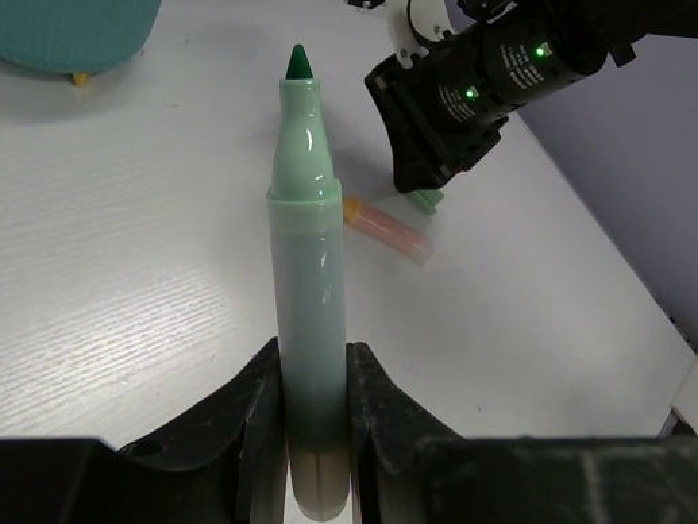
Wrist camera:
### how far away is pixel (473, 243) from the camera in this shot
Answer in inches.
19.8 inches.

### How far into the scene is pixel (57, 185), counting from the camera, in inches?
12.2 inches.

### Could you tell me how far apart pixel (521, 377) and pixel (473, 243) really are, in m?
0.132 metres.

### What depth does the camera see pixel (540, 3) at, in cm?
30.0 centimetres.

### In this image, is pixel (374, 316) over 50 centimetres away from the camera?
No.

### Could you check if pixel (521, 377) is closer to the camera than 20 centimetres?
No.

